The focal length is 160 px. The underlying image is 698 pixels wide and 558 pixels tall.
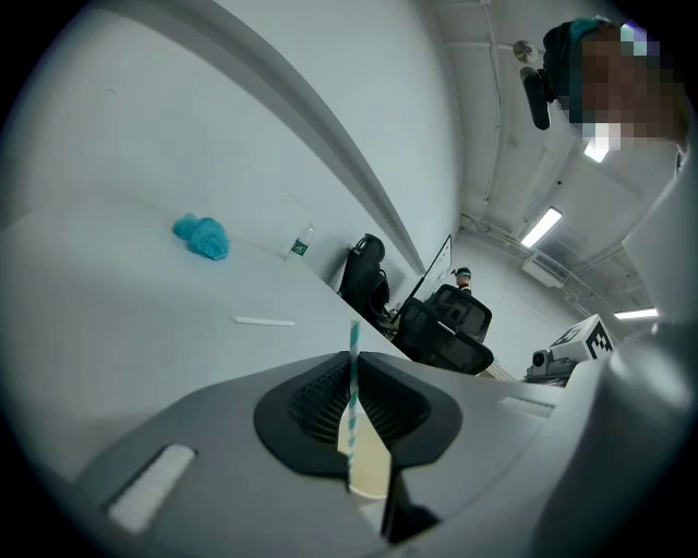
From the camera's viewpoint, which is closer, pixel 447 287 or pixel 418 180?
pixel 447 287

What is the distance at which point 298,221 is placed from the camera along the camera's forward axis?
97.3 cm

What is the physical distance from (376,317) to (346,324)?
775 millimetres

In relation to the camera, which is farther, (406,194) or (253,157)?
(406,194)

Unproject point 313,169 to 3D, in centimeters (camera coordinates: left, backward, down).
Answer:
(22.1, -85.5, -62.8)

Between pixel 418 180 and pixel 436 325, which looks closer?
pixel 436 325

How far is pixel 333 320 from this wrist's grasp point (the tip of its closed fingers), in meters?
0.392

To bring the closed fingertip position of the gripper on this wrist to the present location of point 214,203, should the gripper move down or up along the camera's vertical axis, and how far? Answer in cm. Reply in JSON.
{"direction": "up", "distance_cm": 38.9}

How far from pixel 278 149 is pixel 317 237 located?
2.008 ft

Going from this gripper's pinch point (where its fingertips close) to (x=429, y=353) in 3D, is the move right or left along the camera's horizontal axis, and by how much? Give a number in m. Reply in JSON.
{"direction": "right", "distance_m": 0.403}

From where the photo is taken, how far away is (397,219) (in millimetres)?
1582

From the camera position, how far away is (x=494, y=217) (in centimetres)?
276.5

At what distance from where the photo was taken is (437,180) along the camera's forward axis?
1691 millimetres

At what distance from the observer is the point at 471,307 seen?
644 mm

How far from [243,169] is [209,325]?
0.755 m

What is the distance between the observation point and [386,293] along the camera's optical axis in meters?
1.301

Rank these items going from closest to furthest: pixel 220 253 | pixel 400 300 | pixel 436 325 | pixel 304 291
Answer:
1. pixel 220 253
2. pixel 304 291
3. pixel 436 325
4. pixel 400 300

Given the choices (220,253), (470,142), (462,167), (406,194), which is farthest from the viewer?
(462,167)

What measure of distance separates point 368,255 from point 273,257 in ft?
2.328

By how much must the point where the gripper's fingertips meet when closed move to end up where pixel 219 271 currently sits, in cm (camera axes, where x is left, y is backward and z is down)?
(33.3, -23.3, -6.4)

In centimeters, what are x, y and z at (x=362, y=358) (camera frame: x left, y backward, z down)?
(-0.7, -9.9, 5.3)

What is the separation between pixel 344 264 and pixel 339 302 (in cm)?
86.2

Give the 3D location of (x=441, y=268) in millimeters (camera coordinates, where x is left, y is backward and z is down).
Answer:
(-1254, -2125, -104)

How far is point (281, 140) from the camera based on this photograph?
645mm

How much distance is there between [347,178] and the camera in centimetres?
104.9

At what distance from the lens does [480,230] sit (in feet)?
10.878

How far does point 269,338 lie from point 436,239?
3.087m
